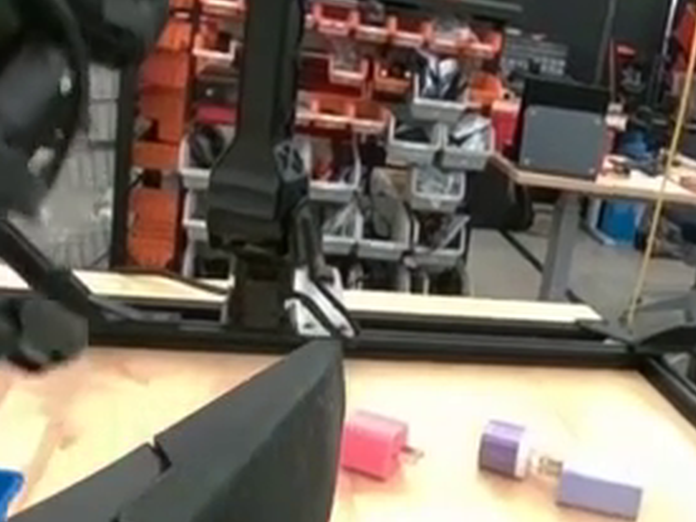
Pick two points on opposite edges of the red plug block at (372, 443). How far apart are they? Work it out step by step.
Actual span ≈ 3.9 cm
Opposite edges: (365, 475), (379, 416)
Span in the image = √((379 - 365)² + (475 - 416)²) = 61 px
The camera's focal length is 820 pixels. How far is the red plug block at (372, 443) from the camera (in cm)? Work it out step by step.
Depth = focal length × actual span / span in the image = 820 × 3.9 / 61 = 52.4 cm
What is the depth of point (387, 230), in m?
2.406
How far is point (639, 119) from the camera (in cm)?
316.9
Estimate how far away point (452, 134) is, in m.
2.309
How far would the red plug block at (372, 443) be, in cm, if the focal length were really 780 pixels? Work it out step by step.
Depth = focal length × actual span / span in the image = 780 × 3.9 / 61 = 49.9 cm
